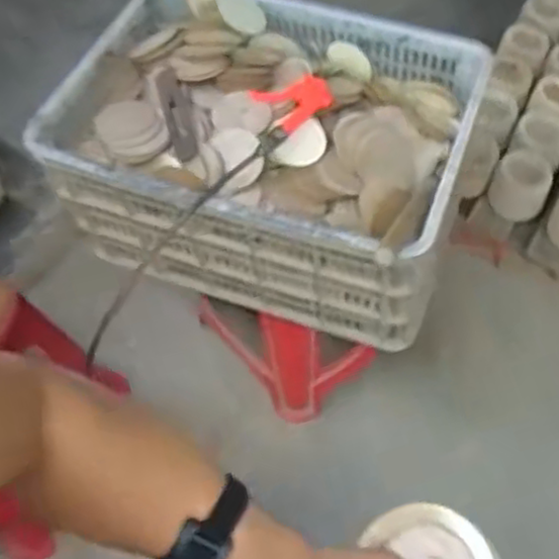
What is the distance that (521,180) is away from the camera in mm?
1514

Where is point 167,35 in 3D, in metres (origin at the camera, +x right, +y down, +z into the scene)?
(-0.176, -0.388, 1.106)

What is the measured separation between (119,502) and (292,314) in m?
0.663

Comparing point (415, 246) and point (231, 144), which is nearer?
point (415, 246)

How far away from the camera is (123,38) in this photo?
1114mm

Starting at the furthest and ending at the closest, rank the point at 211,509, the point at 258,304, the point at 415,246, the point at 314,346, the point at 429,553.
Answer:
1. the point at 314,346
2. the point at 258,304
3. the point at 415,246
4. the point at 429,553
5. the point at 211,509

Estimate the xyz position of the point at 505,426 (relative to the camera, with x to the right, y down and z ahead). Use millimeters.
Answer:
(509, 323, 1579)

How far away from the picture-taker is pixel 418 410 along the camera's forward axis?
65.28 inches

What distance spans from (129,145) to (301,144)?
244 millimetres

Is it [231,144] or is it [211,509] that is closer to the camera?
[211,509]

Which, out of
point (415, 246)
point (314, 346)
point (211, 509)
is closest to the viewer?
point (211, 509)

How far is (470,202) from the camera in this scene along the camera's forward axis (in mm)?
1564

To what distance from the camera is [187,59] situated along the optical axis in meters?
1.054

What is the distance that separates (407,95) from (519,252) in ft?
1.995

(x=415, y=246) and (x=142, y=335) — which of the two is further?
(x=142, y=335)

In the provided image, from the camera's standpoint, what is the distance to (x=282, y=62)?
110.5 centimetres

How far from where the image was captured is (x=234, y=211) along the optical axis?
92.3 cm

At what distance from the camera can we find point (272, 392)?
1546 millimetres

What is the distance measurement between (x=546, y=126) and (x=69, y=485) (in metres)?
1.363

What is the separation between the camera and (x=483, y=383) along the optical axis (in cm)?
160.6

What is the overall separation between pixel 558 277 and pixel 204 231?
895 mm

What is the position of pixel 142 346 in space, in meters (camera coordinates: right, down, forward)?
(-0.282, 0.132, 1.576)

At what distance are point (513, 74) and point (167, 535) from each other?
1.466 metres
